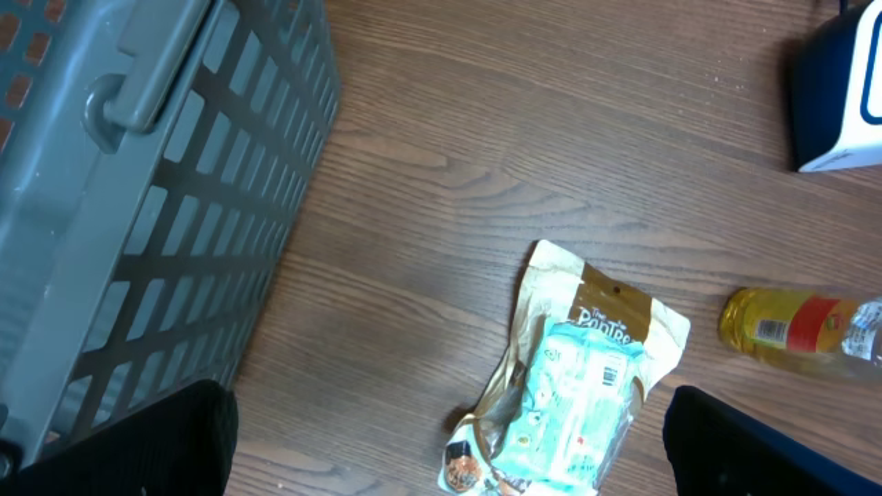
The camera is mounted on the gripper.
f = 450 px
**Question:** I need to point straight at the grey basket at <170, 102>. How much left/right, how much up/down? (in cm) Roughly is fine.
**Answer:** 8 centimetres left, 5 centimetres up

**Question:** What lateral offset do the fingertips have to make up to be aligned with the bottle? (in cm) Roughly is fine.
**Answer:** 26 centimetres right

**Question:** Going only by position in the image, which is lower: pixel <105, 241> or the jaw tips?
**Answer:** The jaw tips

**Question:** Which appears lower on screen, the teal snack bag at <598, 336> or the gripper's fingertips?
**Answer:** The gripper's fingertips

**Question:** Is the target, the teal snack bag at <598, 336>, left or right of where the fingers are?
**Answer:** Right

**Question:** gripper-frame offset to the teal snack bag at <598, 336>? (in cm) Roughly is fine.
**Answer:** 12 centimetres right, 14 centimetres down, 21 centimetres forward

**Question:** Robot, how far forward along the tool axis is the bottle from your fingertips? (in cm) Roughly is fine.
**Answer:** 18 centimetres

